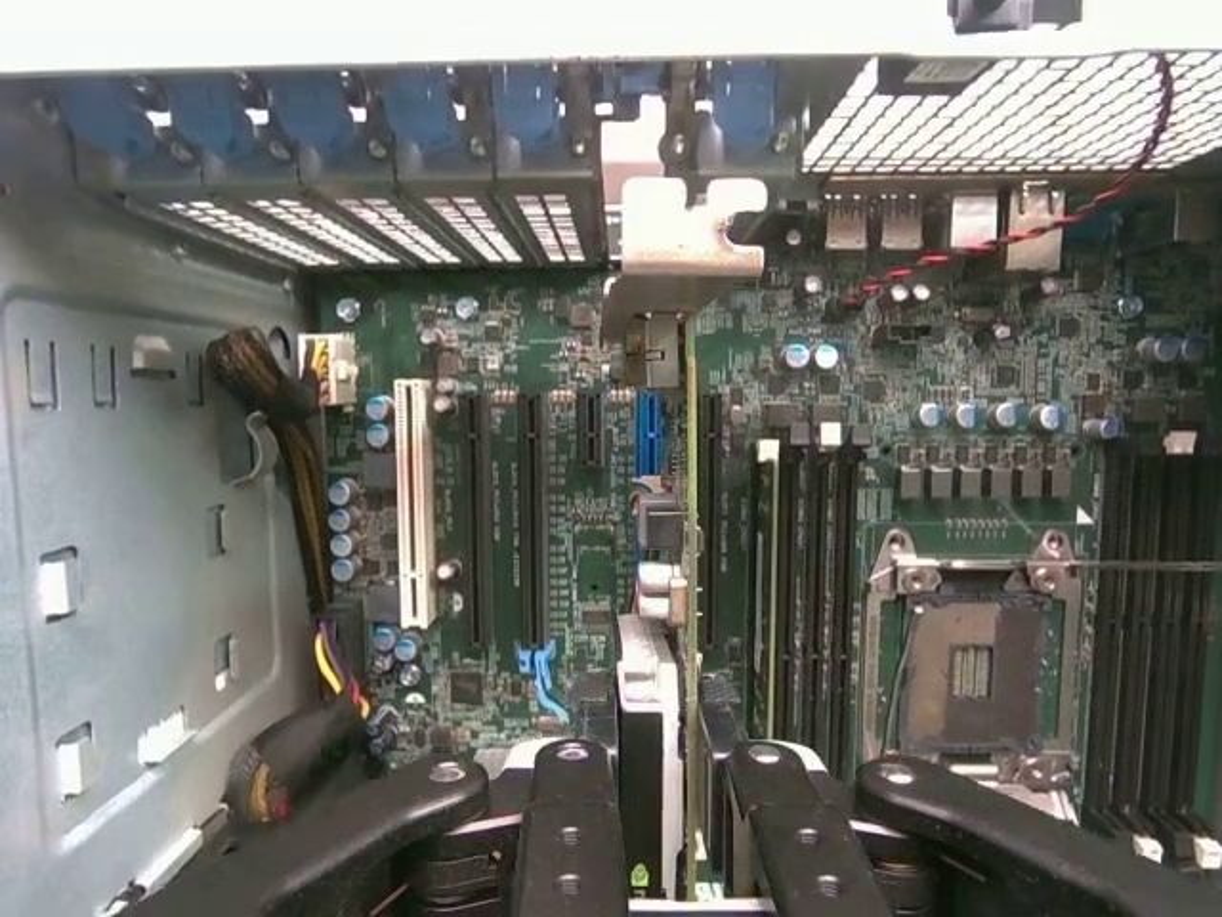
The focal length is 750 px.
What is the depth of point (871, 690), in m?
0.269
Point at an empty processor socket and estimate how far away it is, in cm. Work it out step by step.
Pixel: (974, 669)
Opposite edges: (978, 597), (978, 749)
Apparent size = 749 - 597 = 152 px
Actual size ≈ 5.6 cm
Depth = focal length × actual size / apparent size = 750 × 5.6 / 152 = 27.6 cm
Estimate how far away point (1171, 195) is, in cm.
23.1
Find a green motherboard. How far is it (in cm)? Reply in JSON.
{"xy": [573, 575], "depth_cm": 26.9}
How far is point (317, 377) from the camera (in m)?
0.226
